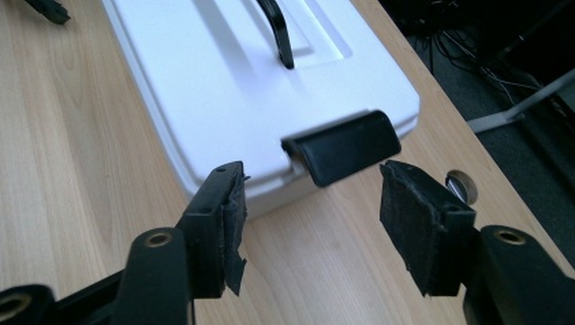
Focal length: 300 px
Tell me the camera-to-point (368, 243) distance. Point (368, 243) has a depth from the camera of 0.32 meters.
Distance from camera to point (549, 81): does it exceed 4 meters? No.
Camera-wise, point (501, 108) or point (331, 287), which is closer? Between point (501, 108) and point (331, 287), the one that comes first in depth is point (331, 287).
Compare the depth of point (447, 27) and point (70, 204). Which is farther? Comparing how far point (447, 27) and point (70, 204) are from the camera, the farther is point (447, 27).
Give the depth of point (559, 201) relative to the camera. Point (559, 201) appears at a camera distance of 1.39 meters.
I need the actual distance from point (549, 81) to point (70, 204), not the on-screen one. The distance separating point (549, 81) and point (70, 204) is roughly 2.29 meters.
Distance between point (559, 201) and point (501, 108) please The 3D distance between point (559, 201) and point (501, 108) comes to 0.53 meters.
